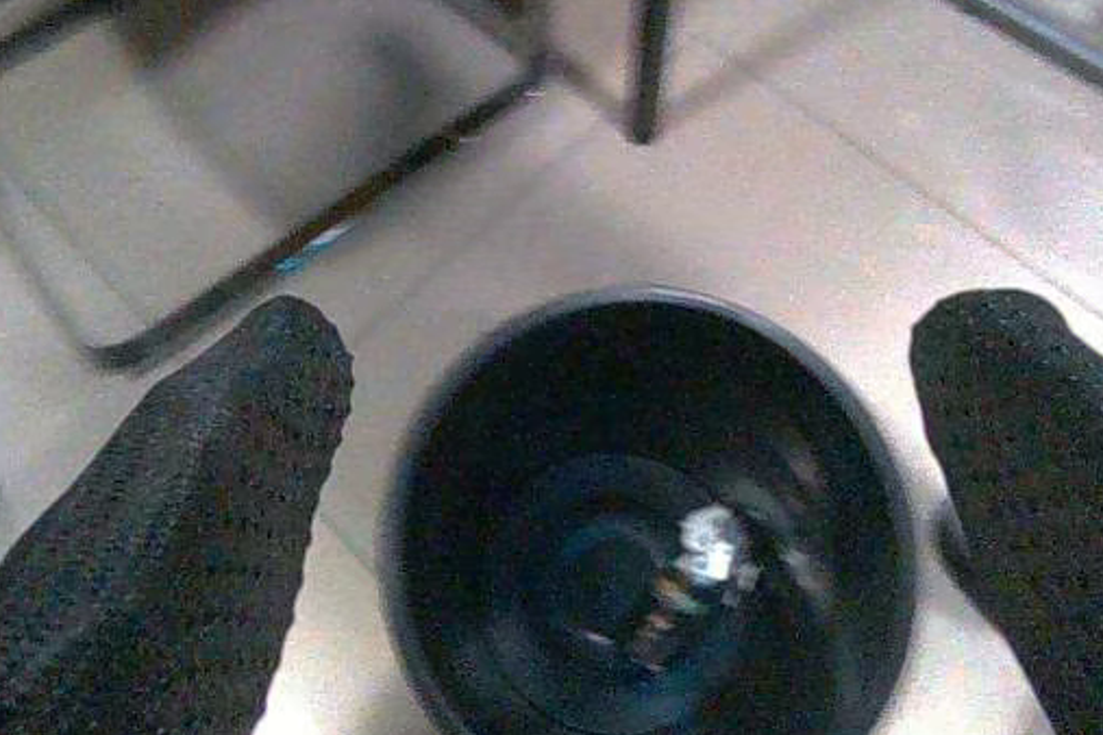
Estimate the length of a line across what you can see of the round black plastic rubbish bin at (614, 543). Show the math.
Physical size ≈ 25.6 cm
Edges: (386, 543), (910, 543)
Size in the image = 910 - 386 = 524 px
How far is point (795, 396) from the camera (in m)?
0.500
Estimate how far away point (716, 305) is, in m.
0.484
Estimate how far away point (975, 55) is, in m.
0.898
